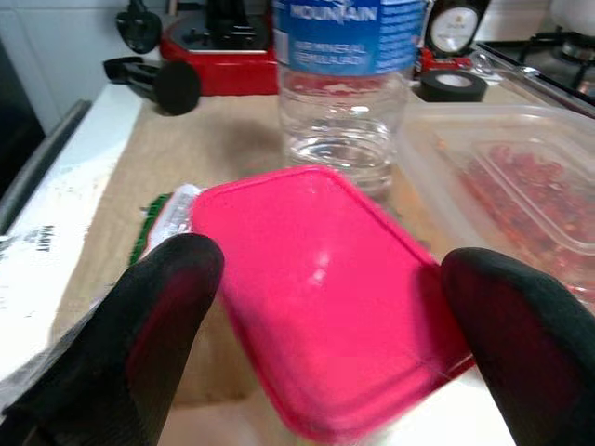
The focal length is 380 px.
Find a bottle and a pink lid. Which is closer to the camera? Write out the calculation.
Bottle: pixel (346, 51), depth ~ 14.3 cm
Pink lid: pixel (346, 327), depth ~ 10.0 cm
Compare the depths: 10.0 < 14.3
Closer to the camera: pink lid
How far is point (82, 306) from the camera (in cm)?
18.7
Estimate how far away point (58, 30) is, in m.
0.50
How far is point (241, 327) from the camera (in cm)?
10.2
